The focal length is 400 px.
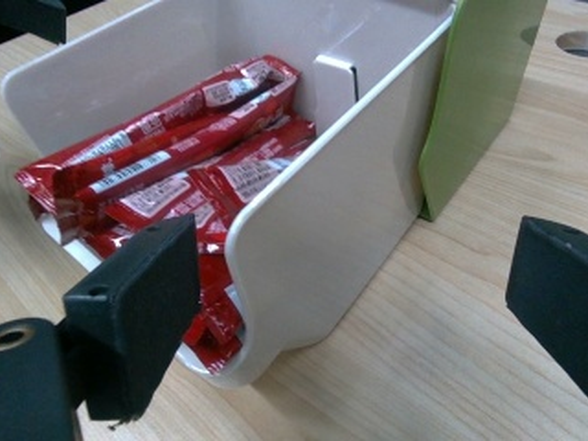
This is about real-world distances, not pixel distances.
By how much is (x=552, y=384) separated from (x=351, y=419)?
0.282 ft

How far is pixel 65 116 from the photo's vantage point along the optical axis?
0.180 m

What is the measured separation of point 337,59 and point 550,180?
0.494 ft

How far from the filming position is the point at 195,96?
19.6 cm

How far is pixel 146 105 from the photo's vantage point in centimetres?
20.7

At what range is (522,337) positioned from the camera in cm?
17.7

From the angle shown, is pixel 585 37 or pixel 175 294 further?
pixel 585 37

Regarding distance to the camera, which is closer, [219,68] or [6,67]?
[219,68]

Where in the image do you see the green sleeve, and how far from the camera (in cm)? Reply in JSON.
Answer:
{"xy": [486, 83], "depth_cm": 18.7}

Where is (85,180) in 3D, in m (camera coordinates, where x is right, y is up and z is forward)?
(-0.081, 0.015, 0.160)

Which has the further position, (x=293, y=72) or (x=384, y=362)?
(x=293, y=72)

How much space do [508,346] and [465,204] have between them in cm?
8.8

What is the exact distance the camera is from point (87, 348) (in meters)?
0.064

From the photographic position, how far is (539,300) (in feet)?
0.275

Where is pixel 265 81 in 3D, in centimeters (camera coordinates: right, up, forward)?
(-1.5, 7.5, 21.8)

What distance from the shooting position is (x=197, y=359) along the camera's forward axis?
130 millimetres

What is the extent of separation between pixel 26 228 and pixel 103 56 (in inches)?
5.77

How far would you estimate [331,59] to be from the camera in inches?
8.10
